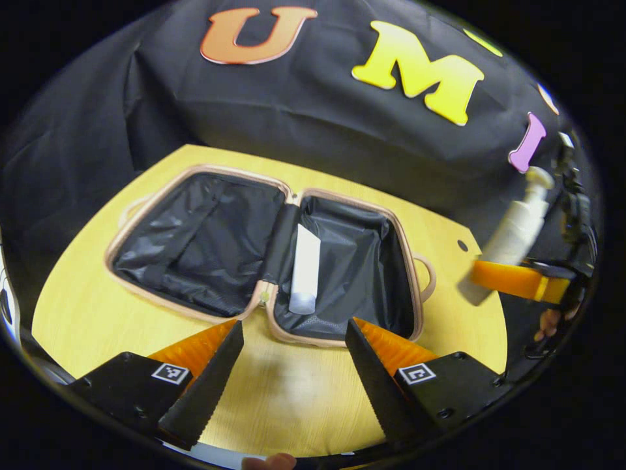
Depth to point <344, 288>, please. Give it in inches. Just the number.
12.4
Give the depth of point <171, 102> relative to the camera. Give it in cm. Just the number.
38.0
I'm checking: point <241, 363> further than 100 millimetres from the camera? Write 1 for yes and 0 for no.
1
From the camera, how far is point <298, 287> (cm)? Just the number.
26.4
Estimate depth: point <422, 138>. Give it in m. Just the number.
0.451
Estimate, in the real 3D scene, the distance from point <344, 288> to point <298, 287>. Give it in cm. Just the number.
8.8
